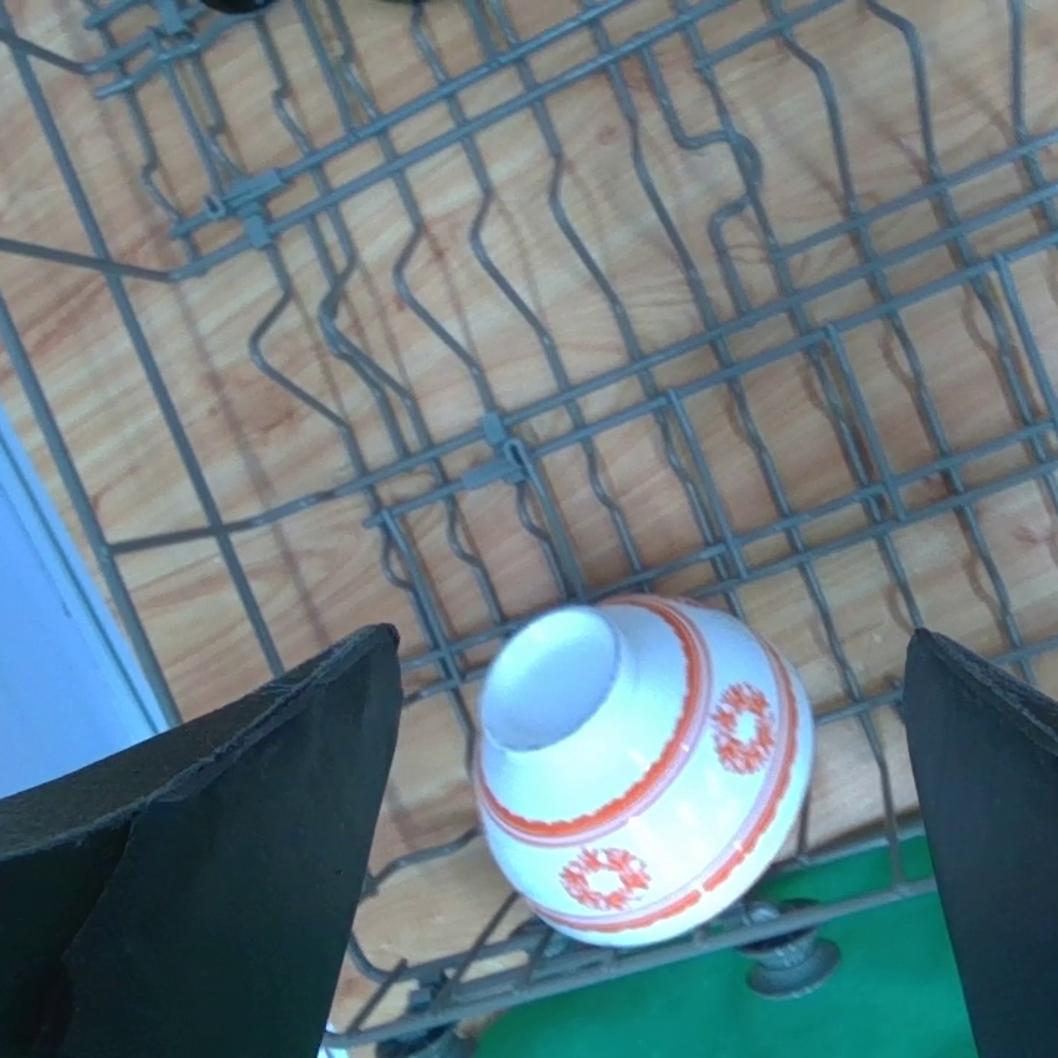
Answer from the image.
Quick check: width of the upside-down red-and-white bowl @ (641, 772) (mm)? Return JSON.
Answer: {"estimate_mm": 99}
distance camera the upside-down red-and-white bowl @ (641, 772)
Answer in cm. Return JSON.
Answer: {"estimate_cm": 25.9}
